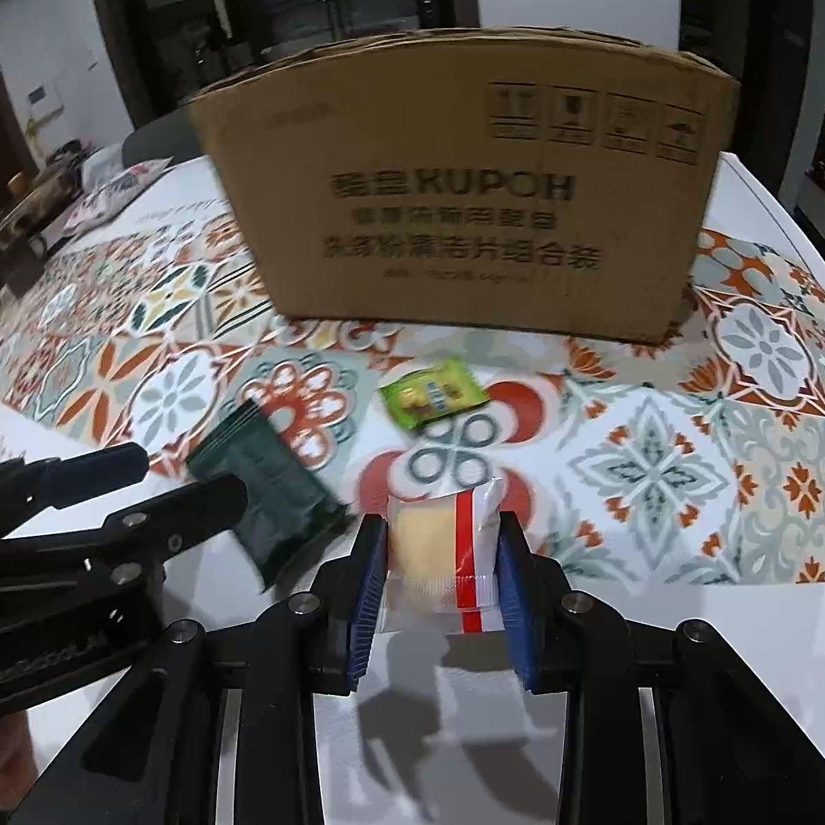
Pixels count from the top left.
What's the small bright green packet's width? The estimated width of the small bright green packet is 27 mm.
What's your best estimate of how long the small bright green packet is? The length of the small bright green packet is about 46 mm.
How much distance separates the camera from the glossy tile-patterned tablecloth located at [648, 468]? The distance from the camera to the glossy tile-patterned tablecloth is 171 mm.
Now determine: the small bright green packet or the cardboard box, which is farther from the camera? Of the pair the small bright green packet and the cardboard box, the one farther out is the small bright green packet.
